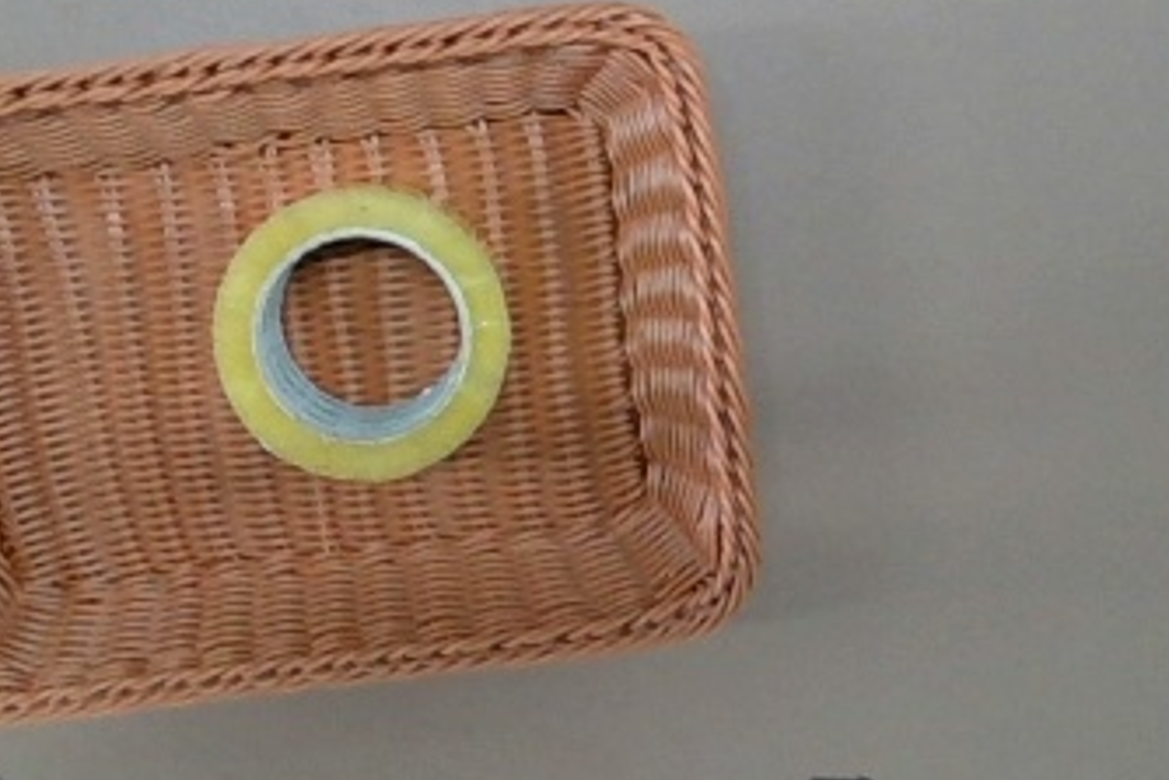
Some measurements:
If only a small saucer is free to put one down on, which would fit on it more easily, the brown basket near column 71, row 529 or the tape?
The tape.
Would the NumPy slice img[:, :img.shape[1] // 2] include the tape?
Yes.
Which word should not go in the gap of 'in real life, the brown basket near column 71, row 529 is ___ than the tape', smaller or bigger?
Smaller.
